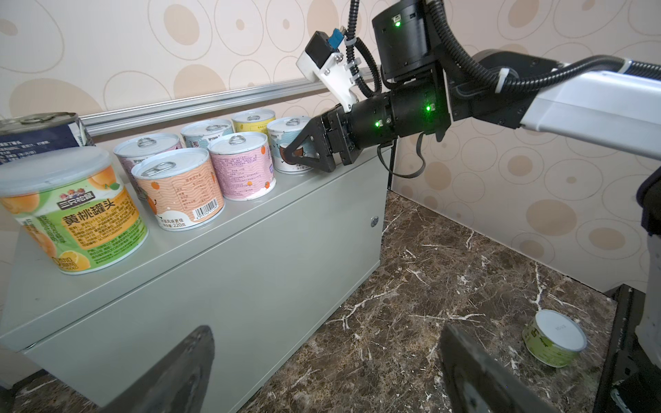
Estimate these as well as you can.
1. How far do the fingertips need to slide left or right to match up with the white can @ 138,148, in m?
Left by 0.240 metres.
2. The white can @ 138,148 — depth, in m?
Approximately 0.299 metres.
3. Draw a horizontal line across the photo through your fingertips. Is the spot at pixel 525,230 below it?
No.
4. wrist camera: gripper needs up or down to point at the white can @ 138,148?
Up.
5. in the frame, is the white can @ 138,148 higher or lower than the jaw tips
Higher.
